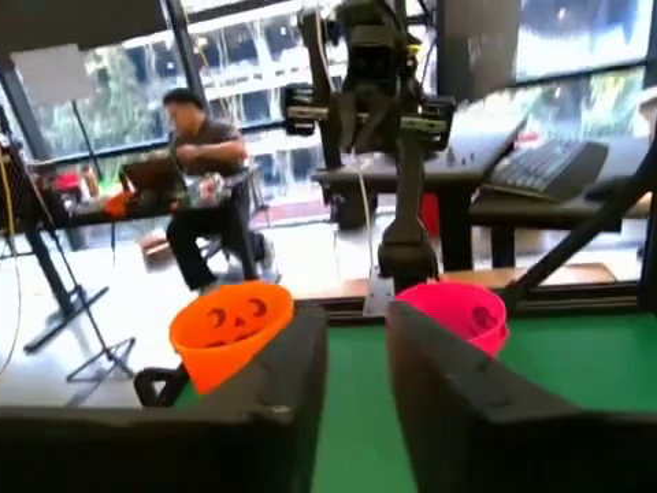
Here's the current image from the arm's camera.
Operator: The spot at (x=107, y=285) — depth? A rough figure will do.
Robot: The camera is 132 inches from the spot at (x=107, y=285).
Operator: Which has the larger depth value, the spot at (x=93, y=264) or the spot at (x=522, y=193)?
Robot: The spot at (x=93, y=264) is further.
Operator: Find the real distance, not the image one, between the spot at (x=107, y=285) and the spot at (x=464, y=193). A rough figure will do.
Robot: Somewhere around 122 inches.
Operator: Estimate the true distance between the spot at (x=89, y=351) and the spot at (x=522, y=193). A rough figure will do.
Robot: It's about 99 inches.
Operator: Am I right that the spot at (x=472, y=470) is closer to the camera than the spot at (x=89, y=351), or not? (yes/no)
Robot: Yes.
Operator: In the actual world, the spot at (x=612, y=363) is how far from the spot at (x=472, y=470)? A rough figure will do.
Robot: Somewhere around 26 inches.
Operator: which one is more distant the spot at (x=464, y=193) or the spot at (x=612, y=363)
Robot: The spot at (x=464, y=193) sits farther back.
